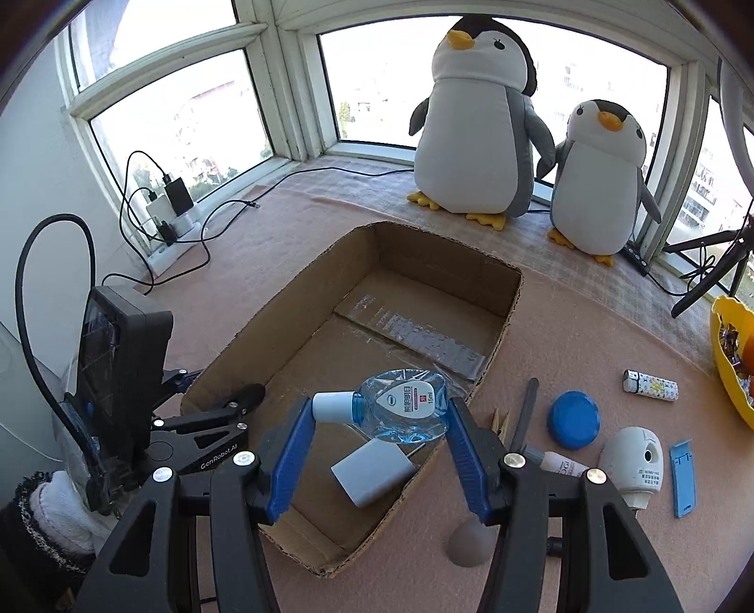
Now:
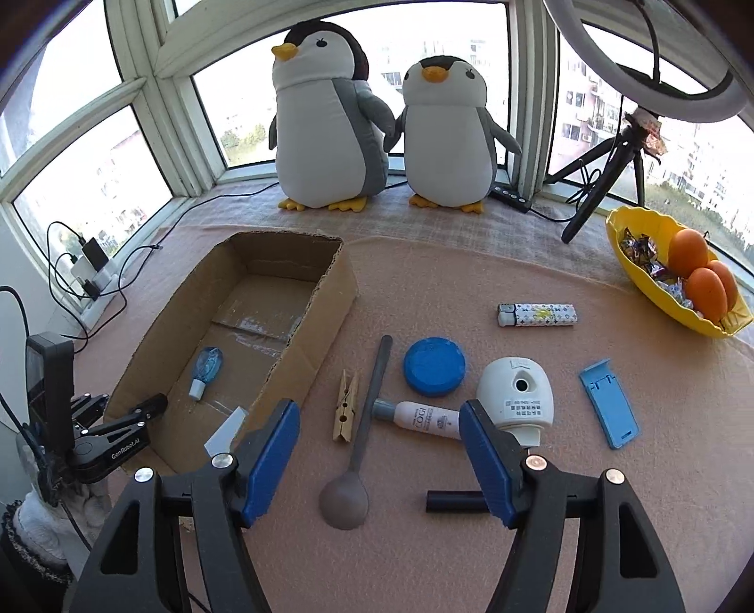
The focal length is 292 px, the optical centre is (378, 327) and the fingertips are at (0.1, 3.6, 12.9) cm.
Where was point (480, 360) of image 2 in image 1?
[607, 420]
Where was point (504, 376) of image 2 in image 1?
[638, 445]
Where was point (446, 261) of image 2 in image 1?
[584, 311]
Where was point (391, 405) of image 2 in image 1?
[536, 451]
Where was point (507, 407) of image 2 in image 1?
[639, 475]
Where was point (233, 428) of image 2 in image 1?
[378, 456]
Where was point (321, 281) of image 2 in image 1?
[510, 316]
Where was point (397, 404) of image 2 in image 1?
[545, 453]
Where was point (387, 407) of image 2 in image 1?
[532, 453]
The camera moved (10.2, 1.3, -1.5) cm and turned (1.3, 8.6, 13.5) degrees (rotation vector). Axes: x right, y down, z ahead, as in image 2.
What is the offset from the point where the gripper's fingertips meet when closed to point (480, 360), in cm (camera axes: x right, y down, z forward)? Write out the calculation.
In image 1: (607, 420)
Lens distortion: too large to triangulate
Depth by eye ≈ 23.4 cm
Right of the camera ≈ 8.6 cm
Down from the camera ≈ 2.7 cm
From the fingertips = (right, down, depth) − fingertips = (8.6, 2.7, 23.4) − (0.1, 3.6, 12.9) = (8.5, -0.9, 10.5) cm
Is that point where the fingertips would close? no
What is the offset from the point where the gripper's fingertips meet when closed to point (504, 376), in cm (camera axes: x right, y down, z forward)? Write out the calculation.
In image 1: (638, 445)
Lens distortion: too large to triangulate
Depth by eye ≈ 17.5 cm
Right of the camera ≈ 8.1 cm
Down from the camera ≈ 3.2 cm
From the fingertips = (right, down, depth) − fingertips = (8.1, 3.2, 17.5) − (0.1, 3.6, 12.9) = (8.0, -0.4, 4.6) cm
Is that point where the fingertips would close? no
